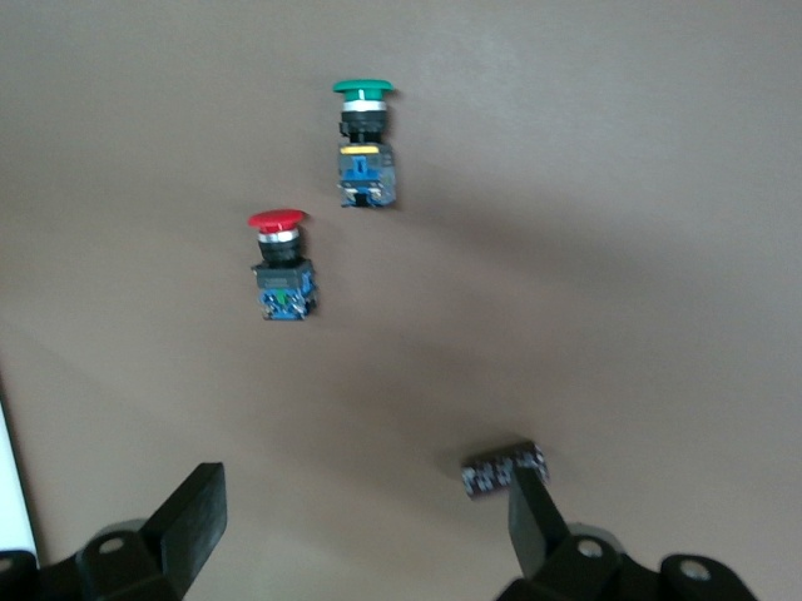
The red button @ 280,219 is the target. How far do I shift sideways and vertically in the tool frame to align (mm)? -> left: 73; up: 96
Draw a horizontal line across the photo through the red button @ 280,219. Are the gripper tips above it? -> no
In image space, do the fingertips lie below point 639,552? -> no
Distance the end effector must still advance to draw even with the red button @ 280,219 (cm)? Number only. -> 18.4
